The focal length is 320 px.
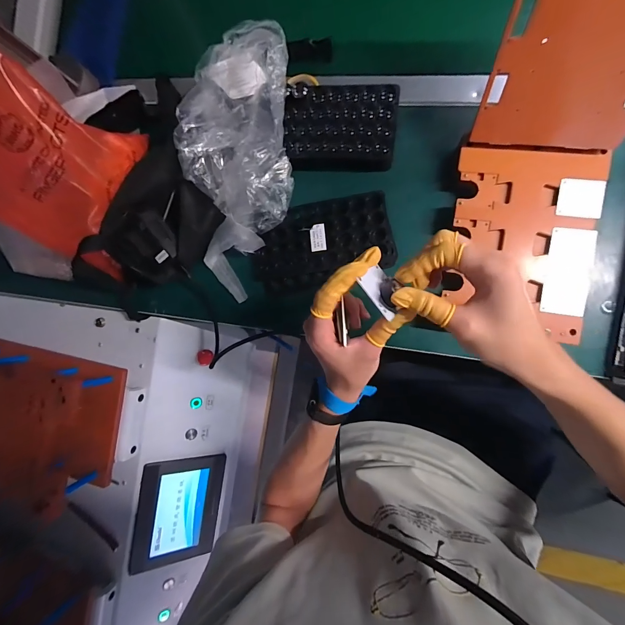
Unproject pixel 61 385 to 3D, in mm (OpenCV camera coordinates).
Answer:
(-326, 95, 410)

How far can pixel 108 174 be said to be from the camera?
45.0cm

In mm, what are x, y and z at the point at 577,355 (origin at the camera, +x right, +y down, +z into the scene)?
(362, 58, 432)

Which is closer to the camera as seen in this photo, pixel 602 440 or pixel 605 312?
pixel 602 440

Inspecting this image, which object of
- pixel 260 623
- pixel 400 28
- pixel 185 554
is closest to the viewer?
pixel 260 623

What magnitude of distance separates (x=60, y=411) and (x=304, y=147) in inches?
18.92

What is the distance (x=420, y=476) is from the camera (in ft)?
1.31

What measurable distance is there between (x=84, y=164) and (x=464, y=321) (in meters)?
0.51

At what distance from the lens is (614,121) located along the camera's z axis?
1.133 ft

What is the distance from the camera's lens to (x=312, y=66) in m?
0.48

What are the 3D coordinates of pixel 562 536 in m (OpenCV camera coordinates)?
(0.769, 0.690, 0.973)

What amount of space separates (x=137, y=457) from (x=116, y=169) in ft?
1.51

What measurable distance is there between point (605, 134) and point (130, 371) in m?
0.73

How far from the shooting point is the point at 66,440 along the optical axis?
0.43m

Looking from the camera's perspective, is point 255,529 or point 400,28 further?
point 400,28

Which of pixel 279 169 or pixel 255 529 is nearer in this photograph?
pixel 255 529

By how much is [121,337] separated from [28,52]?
425 mm

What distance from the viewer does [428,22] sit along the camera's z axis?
666mm

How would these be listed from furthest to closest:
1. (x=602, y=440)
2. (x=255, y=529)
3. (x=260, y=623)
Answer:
1. (x=255, y=529)
2. (x=602, y=440)
3. (x=260, y=623)

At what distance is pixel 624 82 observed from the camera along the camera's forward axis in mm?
318

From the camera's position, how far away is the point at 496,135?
1.266 feet

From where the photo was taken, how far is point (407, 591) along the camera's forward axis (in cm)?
24.8

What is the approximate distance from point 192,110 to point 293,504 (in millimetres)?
507
